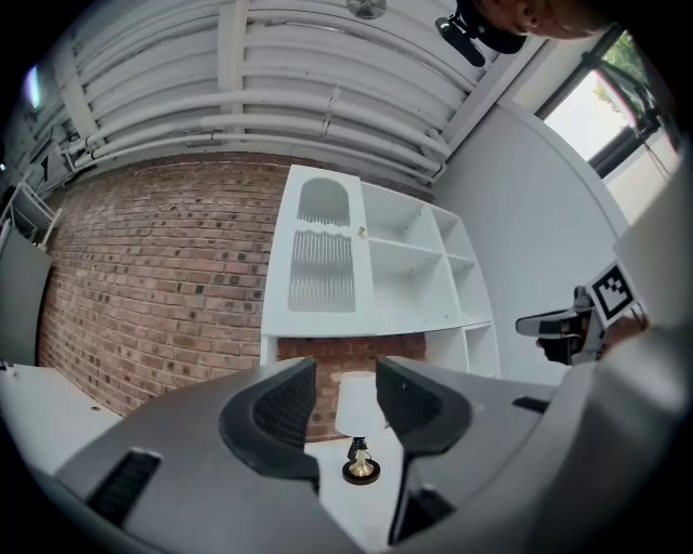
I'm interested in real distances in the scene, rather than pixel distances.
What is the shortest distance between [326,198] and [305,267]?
0.964 ft

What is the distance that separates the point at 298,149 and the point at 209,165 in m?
0.690

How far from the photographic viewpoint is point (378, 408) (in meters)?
0.404

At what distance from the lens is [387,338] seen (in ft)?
2.547

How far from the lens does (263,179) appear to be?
93.4 centimetres

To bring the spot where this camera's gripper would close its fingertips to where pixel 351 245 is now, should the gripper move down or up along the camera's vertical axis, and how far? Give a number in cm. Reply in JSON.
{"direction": "up", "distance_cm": 15.2}

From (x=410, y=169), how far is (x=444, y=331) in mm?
1311

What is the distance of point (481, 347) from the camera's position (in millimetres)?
653

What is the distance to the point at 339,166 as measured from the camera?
3.972ft

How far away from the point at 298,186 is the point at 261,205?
0.443 metres

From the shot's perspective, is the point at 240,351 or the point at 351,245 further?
the point at 240,351

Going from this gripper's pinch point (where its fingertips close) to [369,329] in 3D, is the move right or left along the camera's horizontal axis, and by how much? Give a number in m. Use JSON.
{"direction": "right", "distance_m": 0.065}

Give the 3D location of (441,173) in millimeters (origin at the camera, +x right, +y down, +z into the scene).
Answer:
(886, -922, 1199)

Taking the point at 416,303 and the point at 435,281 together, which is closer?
the point at 435,281

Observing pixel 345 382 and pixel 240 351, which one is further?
pixel 240 351

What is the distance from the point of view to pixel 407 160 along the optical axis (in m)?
1.152

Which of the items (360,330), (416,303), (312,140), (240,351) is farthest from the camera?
(312,140)

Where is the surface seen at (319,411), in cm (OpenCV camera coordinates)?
(-9.7, 57.8, 57.0)

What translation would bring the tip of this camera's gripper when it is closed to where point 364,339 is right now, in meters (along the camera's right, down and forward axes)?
(0.094, 0.250, 0.634)

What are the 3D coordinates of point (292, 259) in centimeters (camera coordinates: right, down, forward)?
(-14.1, -4.7, 44.8)

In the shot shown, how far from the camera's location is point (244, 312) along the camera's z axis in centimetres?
63.8

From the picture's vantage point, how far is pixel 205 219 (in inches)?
28.42

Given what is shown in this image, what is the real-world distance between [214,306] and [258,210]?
1.856 feet

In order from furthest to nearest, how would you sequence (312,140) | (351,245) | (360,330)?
1. (312,140)
2. (351,245)
3. (360,330)

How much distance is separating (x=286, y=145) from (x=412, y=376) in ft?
4.941

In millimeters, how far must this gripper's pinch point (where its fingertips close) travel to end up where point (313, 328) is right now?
303

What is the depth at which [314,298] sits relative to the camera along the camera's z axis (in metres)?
0.428
